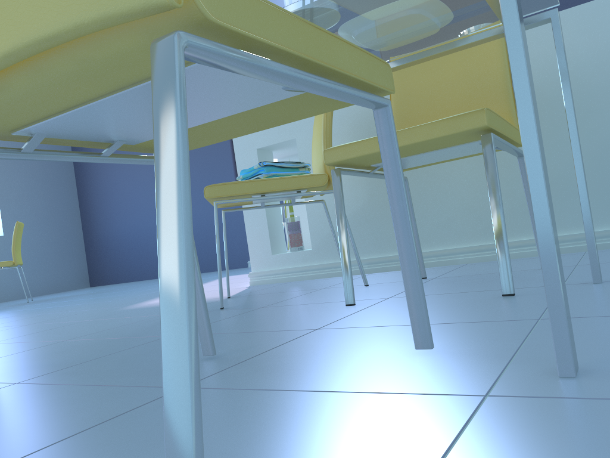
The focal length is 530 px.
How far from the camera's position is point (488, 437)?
0.40 meters

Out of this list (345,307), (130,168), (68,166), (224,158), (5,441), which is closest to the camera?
(5,441)

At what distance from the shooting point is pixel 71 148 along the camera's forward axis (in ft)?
21.6

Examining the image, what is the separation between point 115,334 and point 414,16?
3.40ft

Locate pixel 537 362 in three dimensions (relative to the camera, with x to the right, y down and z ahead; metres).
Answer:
(0.25, 0.14, 0.57)

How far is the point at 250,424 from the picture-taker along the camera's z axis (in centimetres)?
50

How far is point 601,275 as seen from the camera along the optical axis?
41.7 inches

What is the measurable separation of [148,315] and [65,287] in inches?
201

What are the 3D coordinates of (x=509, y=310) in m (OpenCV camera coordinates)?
(0.35, 0.14, 0.90)

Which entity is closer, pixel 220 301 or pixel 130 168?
pixel 220 301

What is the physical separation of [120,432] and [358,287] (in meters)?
1.18

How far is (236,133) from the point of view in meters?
0.78

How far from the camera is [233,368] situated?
76 cm

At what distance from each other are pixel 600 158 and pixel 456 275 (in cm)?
63

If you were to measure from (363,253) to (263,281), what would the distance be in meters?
0.52

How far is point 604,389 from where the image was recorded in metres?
0.46

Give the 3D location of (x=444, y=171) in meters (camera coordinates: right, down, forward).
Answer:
(0.52, -0.22, 1.98)

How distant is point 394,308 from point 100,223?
19.4 ft

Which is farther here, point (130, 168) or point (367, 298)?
point (130, 168)

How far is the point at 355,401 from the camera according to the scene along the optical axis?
528mm

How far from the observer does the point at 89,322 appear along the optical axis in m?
1.80

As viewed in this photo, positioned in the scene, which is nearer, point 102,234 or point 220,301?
point 220,301

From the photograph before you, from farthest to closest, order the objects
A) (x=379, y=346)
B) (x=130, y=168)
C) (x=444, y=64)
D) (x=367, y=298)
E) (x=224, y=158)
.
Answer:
(x=130, y=168) > (x=224, y=158) > (x=444, y=64) > (x=367, y=298) > (x=379, y=346)
